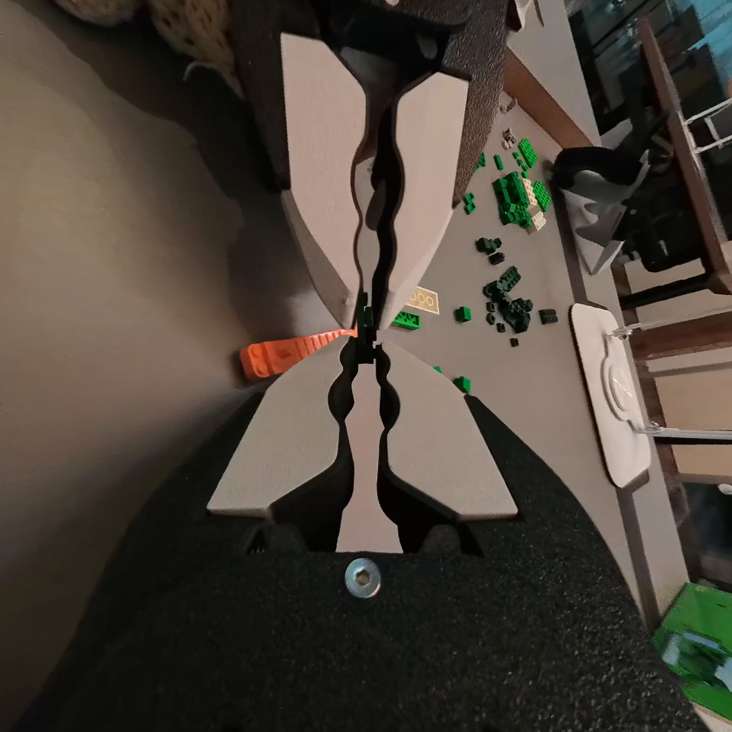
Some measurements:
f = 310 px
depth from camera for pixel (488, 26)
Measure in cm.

10.5 centimeters.

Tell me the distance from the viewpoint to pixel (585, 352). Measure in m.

0.379 meters.

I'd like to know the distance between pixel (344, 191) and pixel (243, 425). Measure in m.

0.085 meters.

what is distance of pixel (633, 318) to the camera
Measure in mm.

2973 millimeters.

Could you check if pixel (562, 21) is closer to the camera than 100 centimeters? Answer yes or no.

Yes.

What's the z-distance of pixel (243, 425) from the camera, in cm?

8.3 centimeters.

